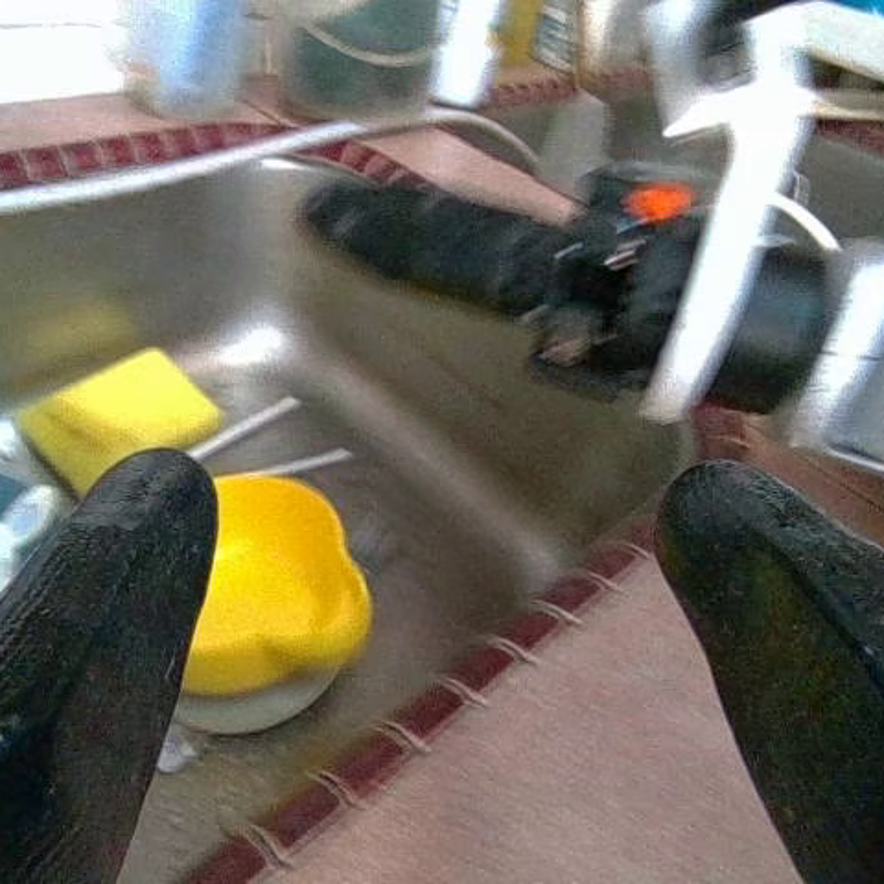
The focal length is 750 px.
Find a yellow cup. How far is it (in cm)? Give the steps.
Position in the image: (260, 588)
Endpoints: (271, 686), (304, 484)
Size in pixels = sqrt((304 - 271)^2 + (686 - 484)^2) = 205 px
Physical size: about 9.2 cm
Distance from the camera = focal length * physical size / size in pixels = 750 * 9.2 / 205 = 33.7 cm
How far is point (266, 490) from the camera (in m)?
0.354
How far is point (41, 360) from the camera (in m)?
0.404
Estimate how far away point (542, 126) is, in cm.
56.2
